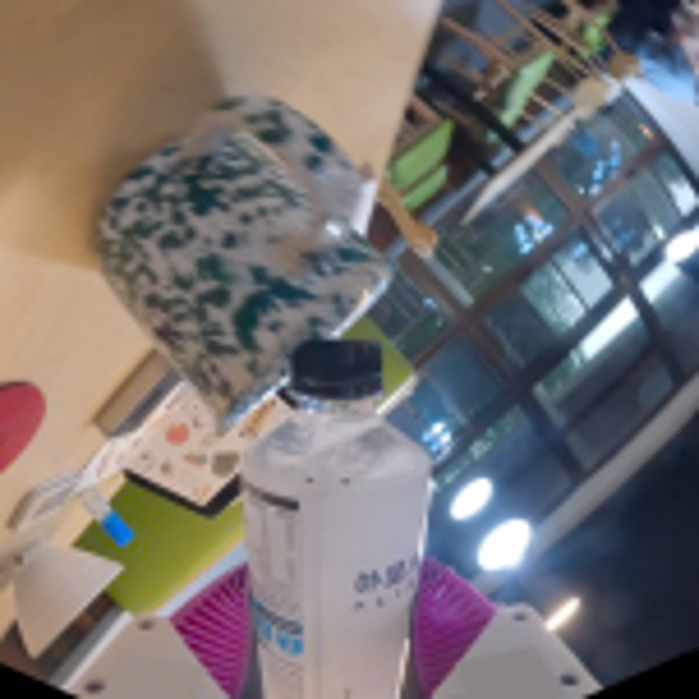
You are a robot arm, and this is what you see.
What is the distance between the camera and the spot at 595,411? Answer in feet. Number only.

9

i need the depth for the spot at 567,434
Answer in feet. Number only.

9

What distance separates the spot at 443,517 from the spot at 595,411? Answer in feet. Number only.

5

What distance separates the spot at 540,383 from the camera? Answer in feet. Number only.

9

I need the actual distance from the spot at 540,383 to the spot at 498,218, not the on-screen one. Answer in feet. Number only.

4

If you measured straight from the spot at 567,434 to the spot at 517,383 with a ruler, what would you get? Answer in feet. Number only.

2

